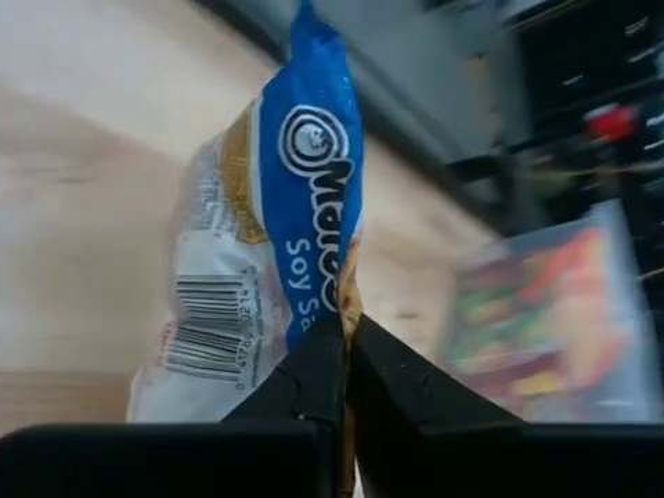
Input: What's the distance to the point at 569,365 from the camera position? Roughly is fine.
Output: 38 cm
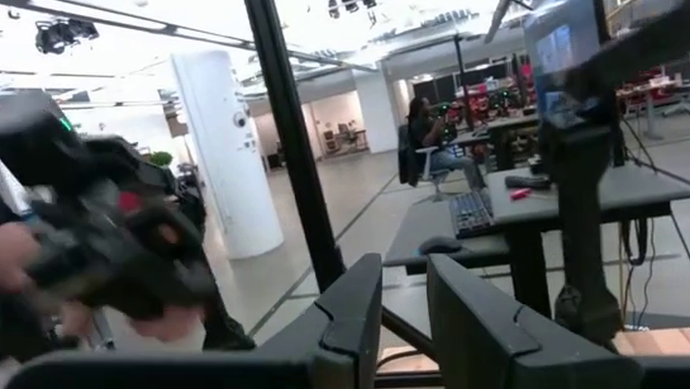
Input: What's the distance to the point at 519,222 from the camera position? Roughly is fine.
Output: 104 cm
